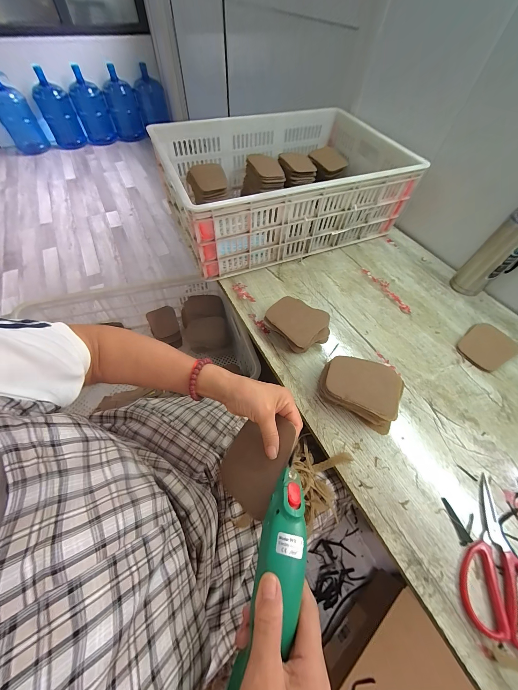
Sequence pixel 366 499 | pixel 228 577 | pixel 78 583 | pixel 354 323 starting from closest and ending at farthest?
pixel 78 583 → pixel 228 577 → pixel 366 499 → pixel 354 323

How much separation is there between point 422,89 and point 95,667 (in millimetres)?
1206

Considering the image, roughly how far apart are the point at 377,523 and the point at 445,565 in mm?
96

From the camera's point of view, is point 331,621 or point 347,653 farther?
point 331,621

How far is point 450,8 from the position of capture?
1.895ft

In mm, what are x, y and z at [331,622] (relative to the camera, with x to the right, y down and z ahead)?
(200, 765, 663)

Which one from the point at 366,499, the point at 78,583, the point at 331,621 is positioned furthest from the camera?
the point at 331,621

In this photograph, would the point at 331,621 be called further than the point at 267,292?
Yes

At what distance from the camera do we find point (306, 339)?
0.478 meters

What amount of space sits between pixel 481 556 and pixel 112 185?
10.045 feet

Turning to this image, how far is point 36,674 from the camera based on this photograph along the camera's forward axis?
0.414ft

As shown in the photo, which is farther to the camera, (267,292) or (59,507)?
(267,292)

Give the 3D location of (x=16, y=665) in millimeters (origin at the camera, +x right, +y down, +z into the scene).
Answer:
(-124, 163, 123)

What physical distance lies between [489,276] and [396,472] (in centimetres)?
52.9

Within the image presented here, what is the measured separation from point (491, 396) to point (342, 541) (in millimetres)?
631

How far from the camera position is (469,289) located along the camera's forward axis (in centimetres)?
62.2

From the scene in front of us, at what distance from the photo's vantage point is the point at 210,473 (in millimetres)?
407

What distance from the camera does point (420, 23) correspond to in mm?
613

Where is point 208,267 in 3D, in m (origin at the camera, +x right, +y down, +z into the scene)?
(-0.120, -0.183, 0.569)

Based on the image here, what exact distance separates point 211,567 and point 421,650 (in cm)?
64.6

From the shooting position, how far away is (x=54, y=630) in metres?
0.138

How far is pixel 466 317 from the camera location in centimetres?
58.7

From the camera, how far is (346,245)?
0.712 m
